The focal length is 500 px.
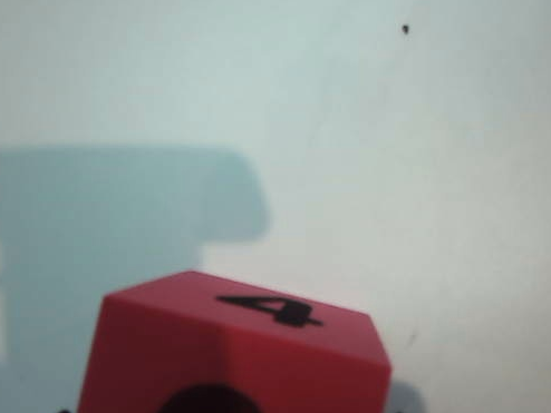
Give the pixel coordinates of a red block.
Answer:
(225, 395)

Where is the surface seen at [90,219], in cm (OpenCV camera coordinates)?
(-5.1, 0.4, 14.0)

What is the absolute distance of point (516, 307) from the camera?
12.7 cm

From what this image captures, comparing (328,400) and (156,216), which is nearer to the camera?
(328,400)

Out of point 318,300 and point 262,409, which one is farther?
point 318,300

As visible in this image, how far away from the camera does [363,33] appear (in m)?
0.135

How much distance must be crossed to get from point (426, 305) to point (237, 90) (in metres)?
0.076

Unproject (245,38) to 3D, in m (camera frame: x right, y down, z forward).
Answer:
(-0.008, -0.045, 0.138)

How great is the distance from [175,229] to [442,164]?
73 millimetres

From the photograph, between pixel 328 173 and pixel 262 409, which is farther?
pixel 328 173

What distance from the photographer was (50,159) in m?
0.143

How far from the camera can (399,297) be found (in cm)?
13.0

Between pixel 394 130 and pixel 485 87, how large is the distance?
0.025 metres

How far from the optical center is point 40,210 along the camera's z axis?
14.2 cm

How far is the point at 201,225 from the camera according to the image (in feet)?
0.450

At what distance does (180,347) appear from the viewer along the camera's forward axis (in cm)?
8.4

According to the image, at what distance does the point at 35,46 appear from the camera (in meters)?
0.145
